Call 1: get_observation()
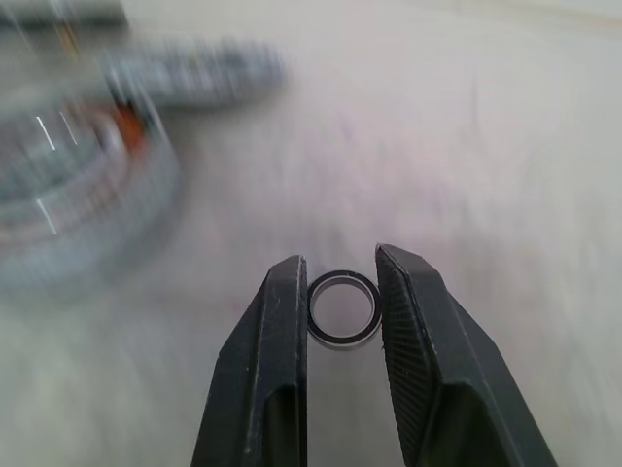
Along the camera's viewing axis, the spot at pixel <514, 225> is 13.1 cm out.
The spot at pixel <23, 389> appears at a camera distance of 10.4 cm.
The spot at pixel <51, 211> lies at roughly 11.0 cm from the camera.
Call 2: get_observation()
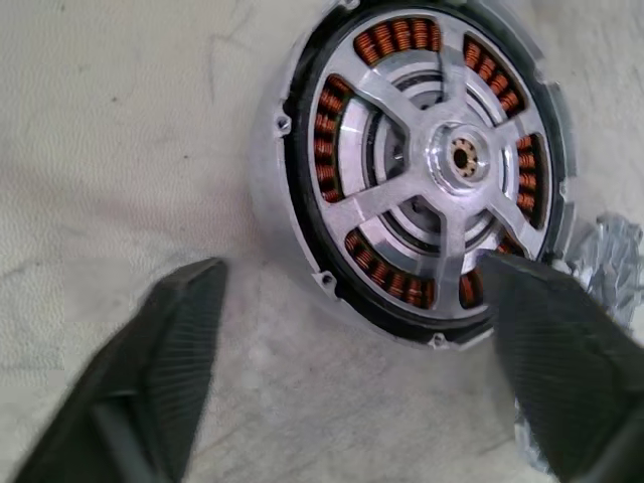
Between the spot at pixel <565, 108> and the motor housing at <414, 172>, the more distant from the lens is the spot at pixel <565, 108>.
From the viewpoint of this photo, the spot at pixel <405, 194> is 10.2 cm away.
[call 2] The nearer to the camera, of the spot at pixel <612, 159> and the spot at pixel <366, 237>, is the spot at pixel <366, 237>.
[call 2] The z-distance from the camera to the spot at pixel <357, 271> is 10.0 cm.
